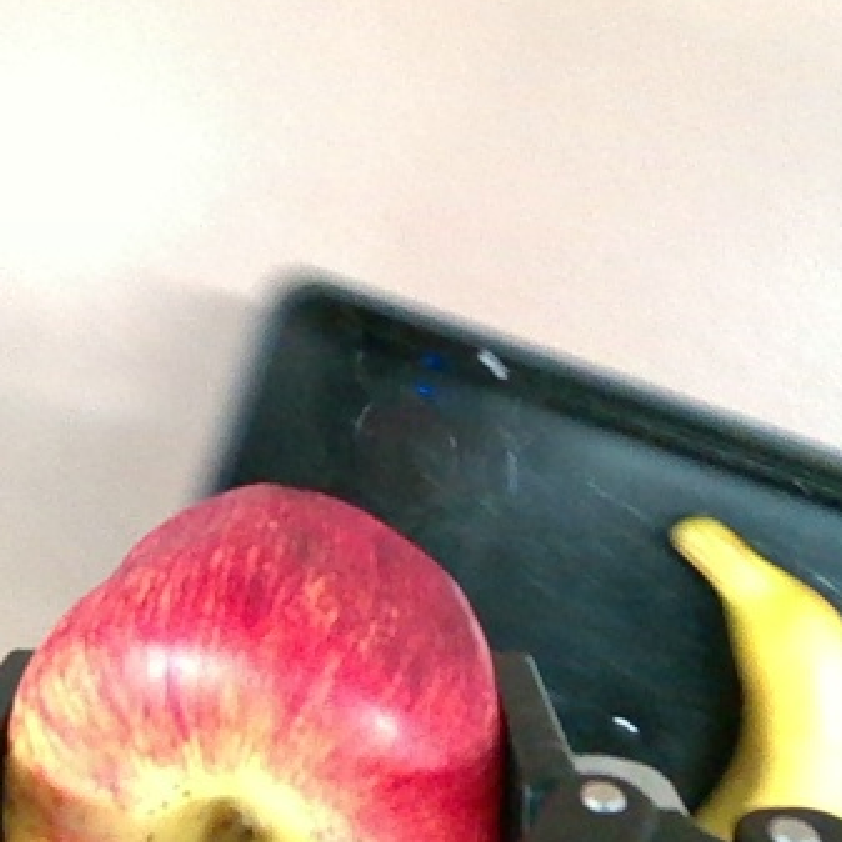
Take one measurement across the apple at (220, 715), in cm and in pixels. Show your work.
Real span ≈ 6.4 cm
Edge pixels: (11, 715), (500, 715)
Span in pixels = 500 − 11 = 489 px
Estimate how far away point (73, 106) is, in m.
0.382
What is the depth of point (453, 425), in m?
0.362
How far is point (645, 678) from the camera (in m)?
0.354
